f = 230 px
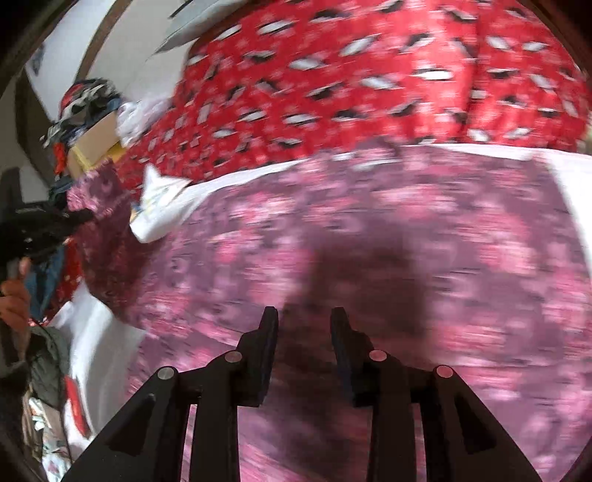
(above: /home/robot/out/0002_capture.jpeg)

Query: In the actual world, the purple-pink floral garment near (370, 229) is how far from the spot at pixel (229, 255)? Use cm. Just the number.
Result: 12.4
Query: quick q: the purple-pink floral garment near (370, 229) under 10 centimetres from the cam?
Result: No
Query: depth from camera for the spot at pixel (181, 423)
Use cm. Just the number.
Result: 5.0
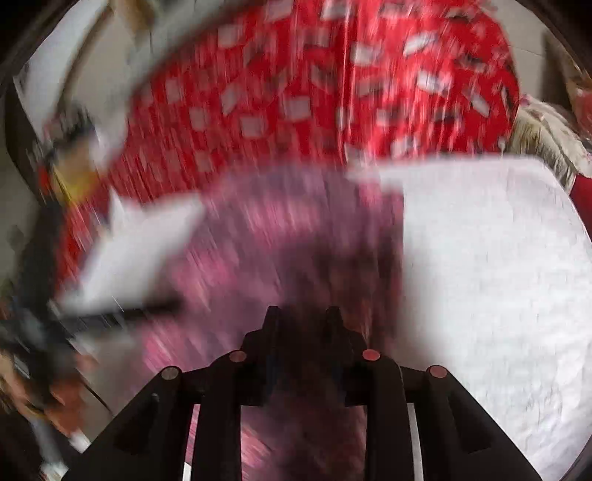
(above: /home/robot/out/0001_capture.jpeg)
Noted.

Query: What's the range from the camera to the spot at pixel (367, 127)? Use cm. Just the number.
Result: 29.8
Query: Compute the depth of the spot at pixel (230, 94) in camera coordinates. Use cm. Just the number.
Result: 29.9
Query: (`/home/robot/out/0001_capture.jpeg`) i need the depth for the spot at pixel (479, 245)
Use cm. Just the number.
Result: 14.2
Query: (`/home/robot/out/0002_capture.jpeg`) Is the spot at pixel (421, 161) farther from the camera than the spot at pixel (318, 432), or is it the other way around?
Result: spot at pixel (421, 161)
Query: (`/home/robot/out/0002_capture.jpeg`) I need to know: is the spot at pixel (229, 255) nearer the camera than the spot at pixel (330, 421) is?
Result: No
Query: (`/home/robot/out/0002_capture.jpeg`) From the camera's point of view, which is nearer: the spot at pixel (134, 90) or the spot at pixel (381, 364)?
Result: spot at pixel (381, 364)
